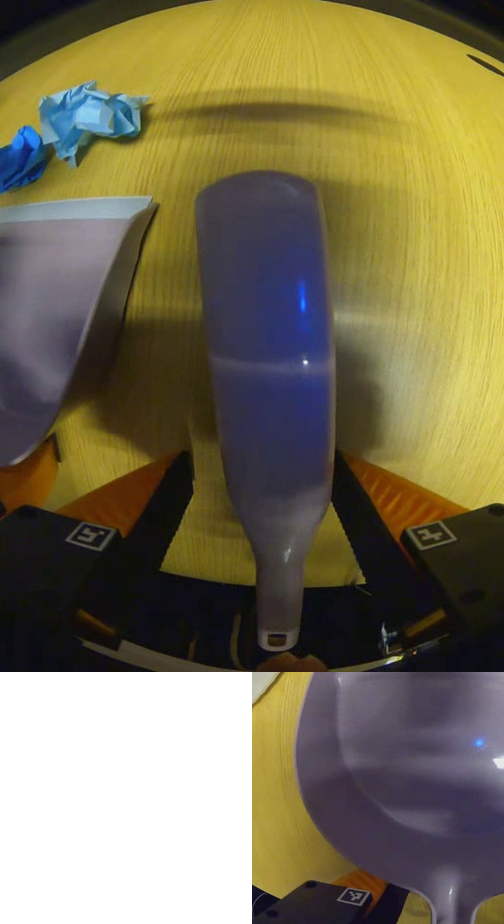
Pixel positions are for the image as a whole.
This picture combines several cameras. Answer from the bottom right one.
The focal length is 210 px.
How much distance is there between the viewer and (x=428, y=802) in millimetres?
146

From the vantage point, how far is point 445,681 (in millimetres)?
122

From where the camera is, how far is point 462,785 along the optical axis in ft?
0.443

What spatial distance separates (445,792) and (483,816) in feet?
0.105

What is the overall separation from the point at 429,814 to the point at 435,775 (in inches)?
1.25

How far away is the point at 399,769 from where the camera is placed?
0.151 meters

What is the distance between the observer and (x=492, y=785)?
12.7 centimetres

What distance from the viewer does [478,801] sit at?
13.2 cm

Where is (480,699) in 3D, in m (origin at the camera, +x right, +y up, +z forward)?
(0.064, 0.078, 0.117)

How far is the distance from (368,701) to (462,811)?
117 mm

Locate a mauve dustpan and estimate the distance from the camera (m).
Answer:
[462,753], 0.131 m

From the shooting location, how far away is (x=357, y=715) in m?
0.155

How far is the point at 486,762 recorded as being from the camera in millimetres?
126

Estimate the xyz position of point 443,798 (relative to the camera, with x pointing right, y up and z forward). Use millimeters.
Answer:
(45, -1, 142)
